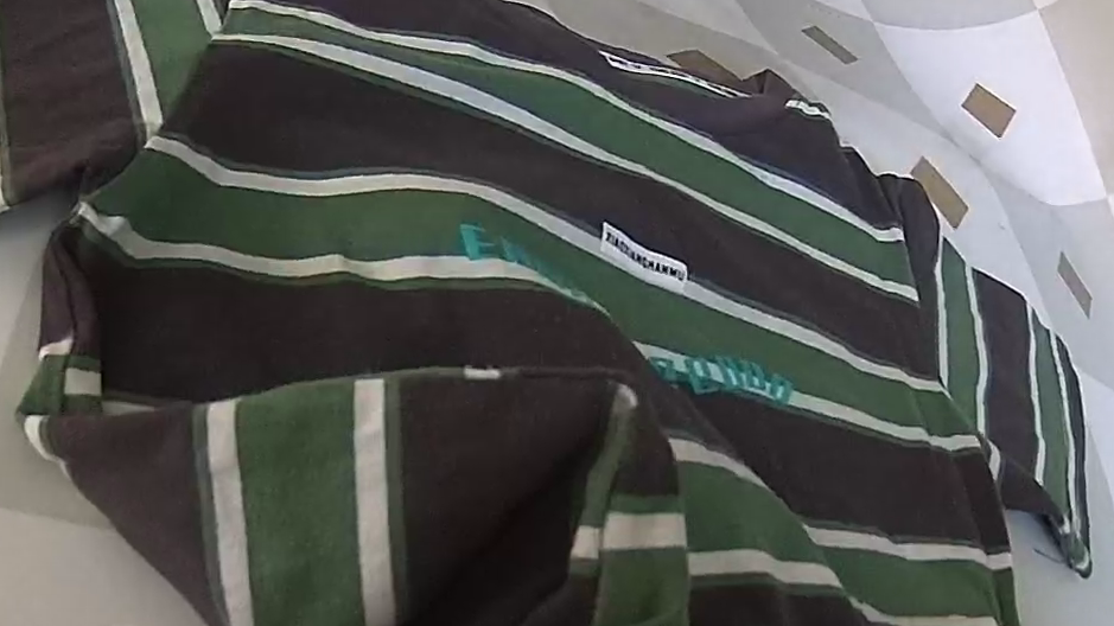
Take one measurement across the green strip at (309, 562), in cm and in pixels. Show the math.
Real size ~ 2.2 cm
Opposite edges: (249, 566), (357, 560)
Size in the image = sqrt((357 - 249)**2 + (566 - 560)**2) = 108 px
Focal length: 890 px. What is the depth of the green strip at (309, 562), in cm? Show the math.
Distance = focal length * real size / size in the image = 890 * 2.2 / 108 = 18.1 cm
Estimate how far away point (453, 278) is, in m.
0.253
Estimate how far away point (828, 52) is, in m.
0.565
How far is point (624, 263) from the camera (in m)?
0.292
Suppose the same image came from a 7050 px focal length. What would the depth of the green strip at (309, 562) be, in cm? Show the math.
Distance = focal length * real size / size in the image = 7050 * 2.2 / 108 = 143.6 cm
